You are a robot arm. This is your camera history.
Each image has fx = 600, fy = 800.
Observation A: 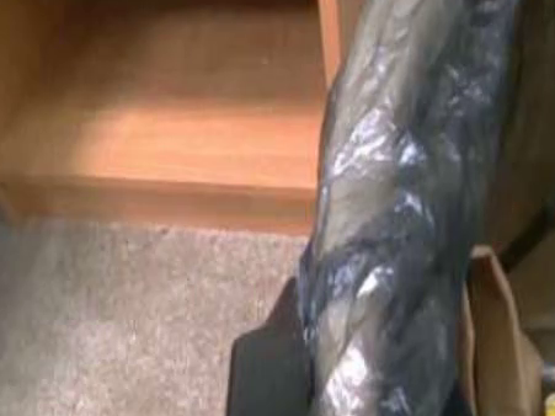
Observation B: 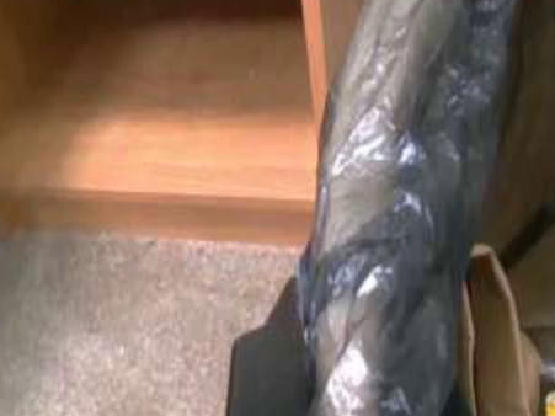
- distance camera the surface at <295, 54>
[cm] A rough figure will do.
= 66
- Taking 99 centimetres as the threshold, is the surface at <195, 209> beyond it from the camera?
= no
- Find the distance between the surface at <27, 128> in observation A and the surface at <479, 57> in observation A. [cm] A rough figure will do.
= 63
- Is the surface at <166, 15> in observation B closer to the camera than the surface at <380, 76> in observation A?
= no
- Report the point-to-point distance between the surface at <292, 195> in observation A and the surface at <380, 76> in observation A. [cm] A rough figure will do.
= 45
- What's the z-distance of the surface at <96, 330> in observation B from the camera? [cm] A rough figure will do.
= 62
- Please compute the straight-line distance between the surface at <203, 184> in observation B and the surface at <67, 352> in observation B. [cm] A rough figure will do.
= 19
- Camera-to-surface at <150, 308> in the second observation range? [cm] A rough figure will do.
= 62
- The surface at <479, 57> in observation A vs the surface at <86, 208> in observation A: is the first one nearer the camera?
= yes
